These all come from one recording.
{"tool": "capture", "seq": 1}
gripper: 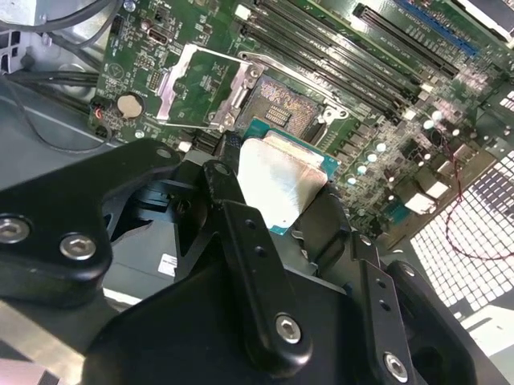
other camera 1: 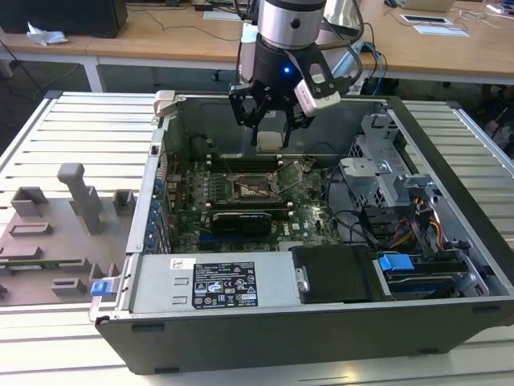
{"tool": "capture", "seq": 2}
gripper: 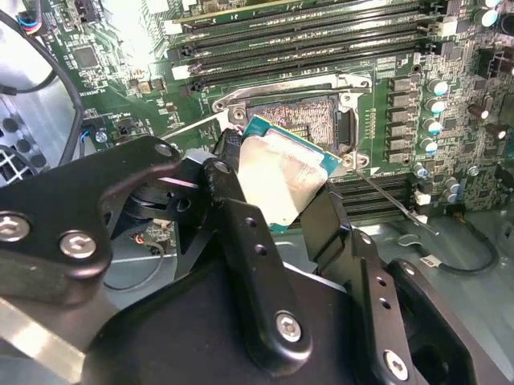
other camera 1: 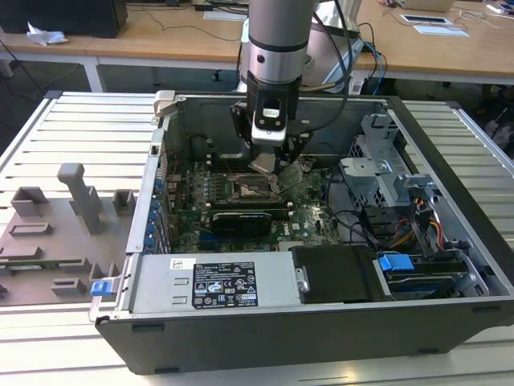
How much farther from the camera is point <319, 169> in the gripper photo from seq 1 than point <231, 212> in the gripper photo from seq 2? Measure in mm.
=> 55 millimetres
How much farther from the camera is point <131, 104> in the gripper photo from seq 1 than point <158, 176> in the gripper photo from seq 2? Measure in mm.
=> 165 millimetres
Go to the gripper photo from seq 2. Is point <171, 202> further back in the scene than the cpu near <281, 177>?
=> No
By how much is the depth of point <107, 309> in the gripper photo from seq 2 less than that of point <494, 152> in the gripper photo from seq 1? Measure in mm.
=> 190 millimetres
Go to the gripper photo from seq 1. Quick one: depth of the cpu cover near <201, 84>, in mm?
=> 256 millimetres
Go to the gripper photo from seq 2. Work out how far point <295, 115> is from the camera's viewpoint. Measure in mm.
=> 209 millimetres
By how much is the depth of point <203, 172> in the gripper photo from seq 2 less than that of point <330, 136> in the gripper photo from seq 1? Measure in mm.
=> 169 millimetres
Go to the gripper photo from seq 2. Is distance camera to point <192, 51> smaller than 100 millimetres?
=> No
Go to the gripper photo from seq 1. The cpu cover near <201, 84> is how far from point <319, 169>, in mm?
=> 155 millimetres
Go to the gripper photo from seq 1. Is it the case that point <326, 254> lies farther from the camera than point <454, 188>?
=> No
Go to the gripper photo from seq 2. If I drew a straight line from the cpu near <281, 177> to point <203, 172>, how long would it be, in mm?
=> 44 millimetres
